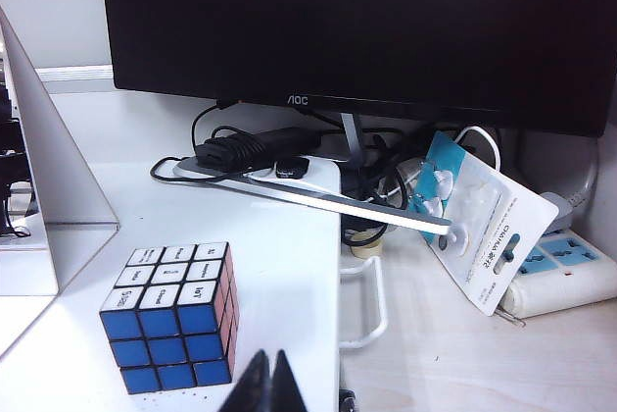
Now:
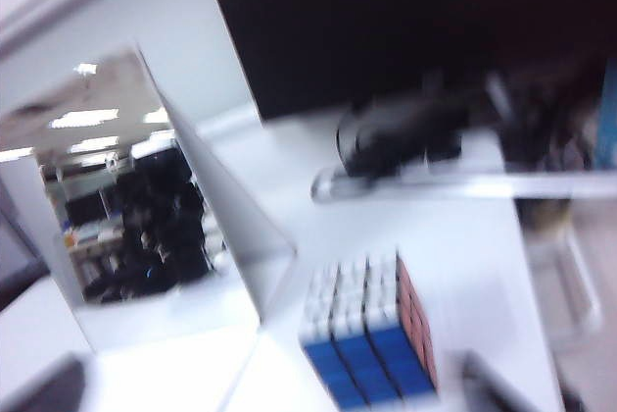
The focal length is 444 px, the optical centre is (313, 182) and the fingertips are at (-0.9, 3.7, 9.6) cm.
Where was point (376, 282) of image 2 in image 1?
[198, 269]
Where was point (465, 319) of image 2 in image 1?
[274, 312]
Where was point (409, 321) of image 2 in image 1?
[222, 305]
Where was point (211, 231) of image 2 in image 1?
[21, 187]
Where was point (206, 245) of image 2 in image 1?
[10, 202]
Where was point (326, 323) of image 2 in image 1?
[135, 302]
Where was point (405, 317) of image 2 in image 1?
[219, 301]
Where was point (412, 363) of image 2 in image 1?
[214, 347]
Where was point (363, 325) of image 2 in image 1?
[174, 307]
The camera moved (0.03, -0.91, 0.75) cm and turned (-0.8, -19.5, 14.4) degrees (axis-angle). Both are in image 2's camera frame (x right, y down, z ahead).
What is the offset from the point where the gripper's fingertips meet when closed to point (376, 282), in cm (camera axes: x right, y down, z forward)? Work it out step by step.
Match in image 1: (198, 269)
Lens distortion: small, but the parallax is too slight for a reliable depth
Depth by eye ≈ 25.0 cm
Right of the camera = (x − centre x) × depth ÷ focal length = (376 − 313) × 25.0 ÷ 444 = 3.5 cm
Down from the camera = (y − centre y) × depth ÷ focal length = (282 − 182) × 25.0 ÷ 444 = 5.6 cm
Offset = (right, down, depth) − fingertips = (3.5, 5.6, 25.0) − (-0.9, 3.7, 9.6) = (4.4, 1.9, 15.4) cm
Between the fingers? no
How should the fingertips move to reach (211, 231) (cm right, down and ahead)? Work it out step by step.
Match in image 1: (21, 187)
Lens distortion: small
Corrected for the turn = (21, 187) rotated by (0.8, 19.5, -14.4) degrees = (210, 226)
Shift in y = 226 − 231 = -5 px, too small to triangulate
Depth by eye ≈ 34.9 cm
Right of the camera = (x − centre x) × depth ÷ focal length = (211 − 313) × 34.9 ÷ 444 = -8.0 cm
Down from the camera = (y − centre y) × depth ÷ focal length = (231 − 182) × 34.9 ÷ 444 = 3.9 cm
Offset = (right, down, depth) − fingertips = (-8.0, 3.9, 34.9) − (-0.9, 3.7, 9.6) = (-7.1, 0.2, 25.3) cm
Between the fingers? no
